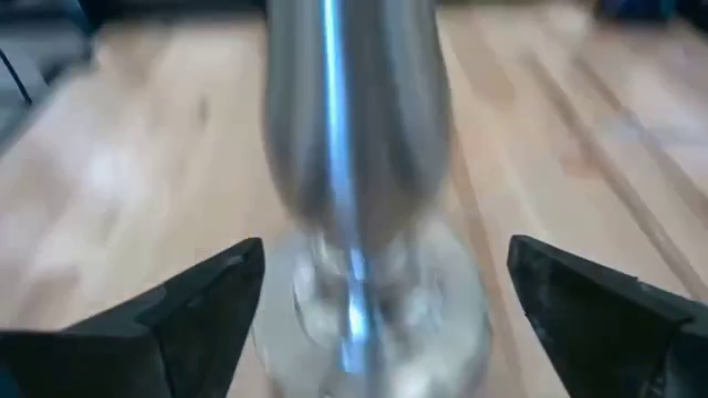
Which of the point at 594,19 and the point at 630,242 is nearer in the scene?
the point at 630,242

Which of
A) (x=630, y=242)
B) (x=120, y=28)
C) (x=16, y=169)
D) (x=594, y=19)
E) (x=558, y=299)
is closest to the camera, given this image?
(x=558, y=299)

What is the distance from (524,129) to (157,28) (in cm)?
48.7

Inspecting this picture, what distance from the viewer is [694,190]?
9.95 inches

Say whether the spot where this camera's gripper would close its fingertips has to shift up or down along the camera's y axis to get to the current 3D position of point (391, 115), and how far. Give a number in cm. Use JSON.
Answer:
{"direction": "up", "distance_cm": 3.8}

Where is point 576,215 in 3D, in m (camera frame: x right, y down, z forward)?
(0.157, 0.013, 0.246)

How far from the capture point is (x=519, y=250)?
0.339 ft

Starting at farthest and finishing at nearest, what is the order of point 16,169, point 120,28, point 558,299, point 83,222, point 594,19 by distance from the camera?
point 120,28
point 594,19
point 16,169
point 83,222
point 558,299

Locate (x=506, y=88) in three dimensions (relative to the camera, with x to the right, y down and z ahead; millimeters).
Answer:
(151, -105, 347)

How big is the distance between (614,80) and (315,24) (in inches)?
15.06

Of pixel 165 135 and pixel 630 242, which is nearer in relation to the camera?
pixel 630 242

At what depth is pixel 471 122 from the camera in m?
0.319

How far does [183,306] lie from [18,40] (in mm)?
651

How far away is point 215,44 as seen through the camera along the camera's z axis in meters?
0.445

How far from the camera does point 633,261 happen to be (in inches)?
8.68

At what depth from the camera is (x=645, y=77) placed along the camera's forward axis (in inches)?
13.50

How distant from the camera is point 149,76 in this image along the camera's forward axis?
1.339 ft

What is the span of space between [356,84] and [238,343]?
0.229 feet

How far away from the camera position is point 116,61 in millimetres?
436

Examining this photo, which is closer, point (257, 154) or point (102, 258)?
point (102, 258)

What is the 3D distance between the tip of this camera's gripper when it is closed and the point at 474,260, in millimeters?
141

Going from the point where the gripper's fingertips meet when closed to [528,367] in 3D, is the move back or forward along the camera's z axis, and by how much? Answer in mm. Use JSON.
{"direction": "forward", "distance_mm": 78}

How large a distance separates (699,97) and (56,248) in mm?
550

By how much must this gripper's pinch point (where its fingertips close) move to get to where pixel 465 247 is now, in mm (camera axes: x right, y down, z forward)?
(65, 15, 128)

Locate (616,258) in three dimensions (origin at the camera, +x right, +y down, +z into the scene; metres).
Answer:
(0.168, 0.039, 0.223)

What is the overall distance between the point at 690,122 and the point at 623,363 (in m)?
0.343

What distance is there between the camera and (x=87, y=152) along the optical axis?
1.083 feet
